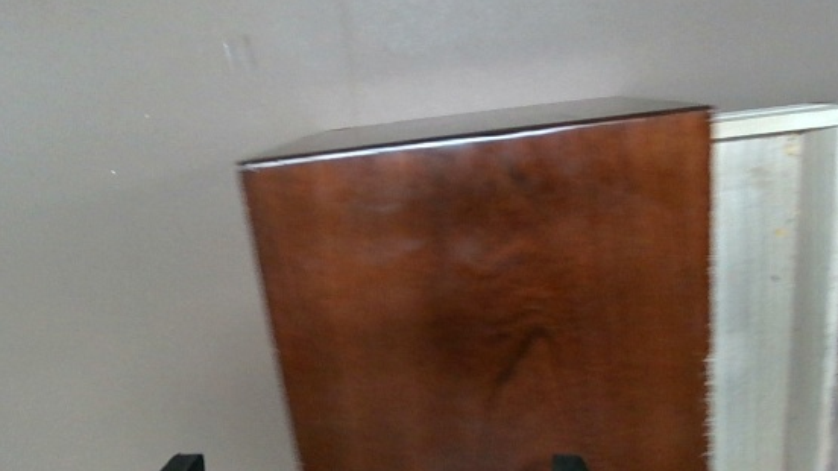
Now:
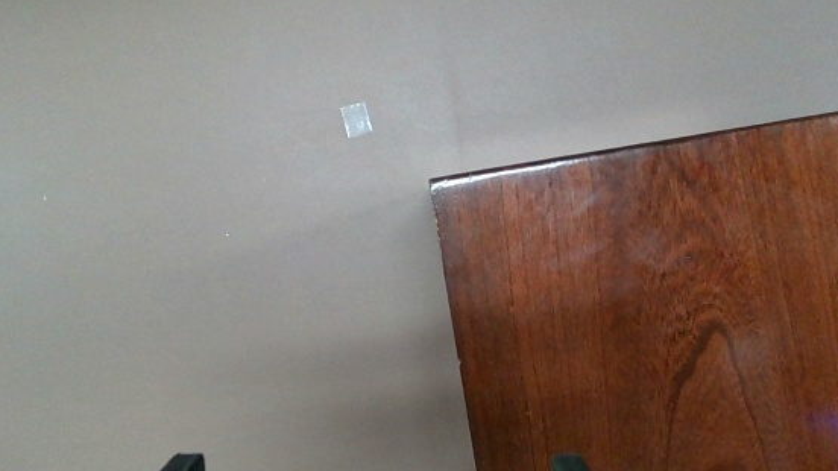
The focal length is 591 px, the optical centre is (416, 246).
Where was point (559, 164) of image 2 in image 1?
[377, 152]
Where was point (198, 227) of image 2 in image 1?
[81, 162]
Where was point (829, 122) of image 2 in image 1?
[680, 120]
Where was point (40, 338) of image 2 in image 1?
out of view
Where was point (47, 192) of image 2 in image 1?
out of view
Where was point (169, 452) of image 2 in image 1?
[71, 378]
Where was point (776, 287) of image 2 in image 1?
[607, 296]
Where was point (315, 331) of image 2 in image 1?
[204, 273]
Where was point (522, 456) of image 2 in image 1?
[339, 441]
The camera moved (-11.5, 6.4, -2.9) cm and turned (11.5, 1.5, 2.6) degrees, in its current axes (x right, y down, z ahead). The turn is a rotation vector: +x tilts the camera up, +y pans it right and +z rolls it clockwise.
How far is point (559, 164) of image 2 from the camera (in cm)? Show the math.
In image 1: (377, 152)
Lens distortion: small
Corrected for the turn = (377, 152) rotated by (-11.5, -1.5, -2.6) degrees = (360, 274)
Disparity in x = 360 - 559 = -199 px
Pixels from centre = 360 - 416 = -56 px
Depth = (focal length × move right - pixels from centre × move ahead) / disparity = (591 × (-11.5) - (-56) × (-2.9)) / (-199) = (-6796.5 - 162.4) / (-199) = -6958.9 / (-199) = 35.0 cm
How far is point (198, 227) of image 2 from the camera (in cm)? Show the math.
In image 1: (81, 162)
Lens distortion: small
Corrected for the turn = (81, 162) rotated by (-11.5, -1.5, -2.6) degrees = (61, 297)
Disparity in x = 61 - 198 = -137 px
Pixels from centre = 61 - 416 = -355 px
Depth = (focal length × move right - pixels from centre × move ahead) / disparity = (591 × (-11.5) - (-355) × (-2.9)) / (-137) = (-6796.5 - 1029.5) / (-137) = -7826 / (-137) = 57.1 cm
